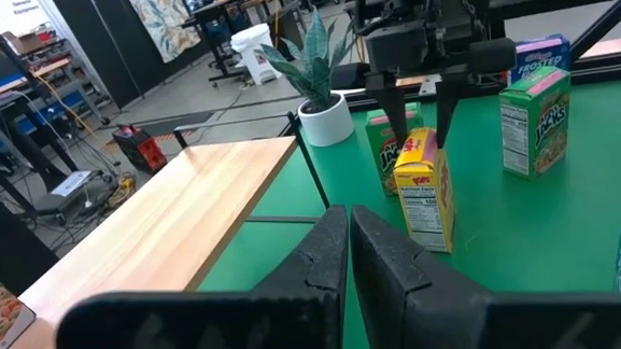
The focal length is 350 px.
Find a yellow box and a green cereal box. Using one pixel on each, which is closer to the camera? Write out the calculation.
Yellow box: pixel (422, 169), depth ≈ 34.4 cm
Green cereal box: pixel (534, 100), depth ≈ 39.2 cm
Compare the depths: 34.4 < 39.2
Closer to the camera: yellow box
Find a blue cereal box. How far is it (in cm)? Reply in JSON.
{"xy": [544, 52], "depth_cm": 48.8}
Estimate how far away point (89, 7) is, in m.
4.871
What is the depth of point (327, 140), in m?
0.693
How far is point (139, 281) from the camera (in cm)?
30.1
